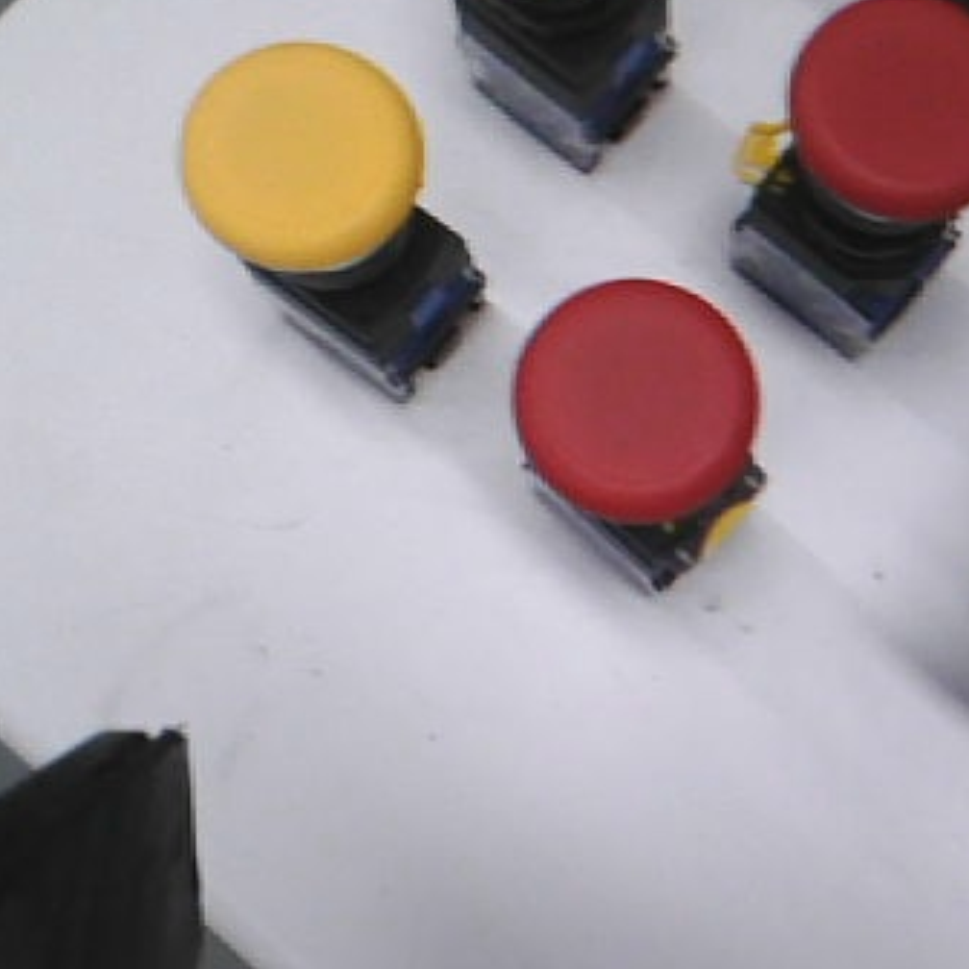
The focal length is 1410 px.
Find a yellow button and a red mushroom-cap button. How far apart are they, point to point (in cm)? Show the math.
Yellow button: at (301, 136), depth ~ 22.4 cm
Red mushroom-cap button: at (633, 376), depth ~ 21.7 cm
Gap in the image plane ~ 6.5 cm
Depth gap = 22.4 - 21.7 = 0.7 cm
Total distance = sqrt(gap in the image plane**2 + depth gap**2) = sqrt(6.5**2 + 0.7**2) = 6.5 cm
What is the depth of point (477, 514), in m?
0.287
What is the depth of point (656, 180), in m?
0.304
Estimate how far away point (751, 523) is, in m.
0.288
